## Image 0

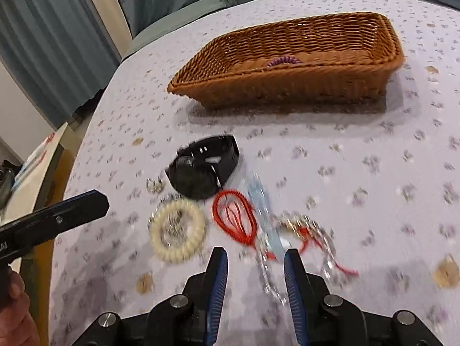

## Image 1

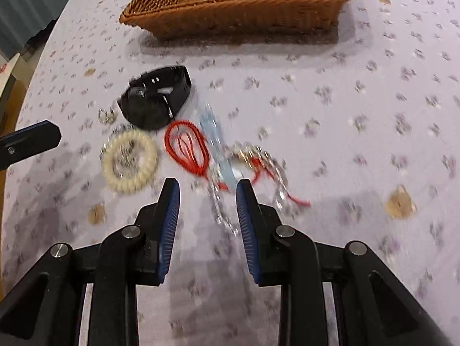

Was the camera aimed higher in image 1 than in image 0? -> no
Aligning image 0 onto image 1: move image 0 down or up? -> up
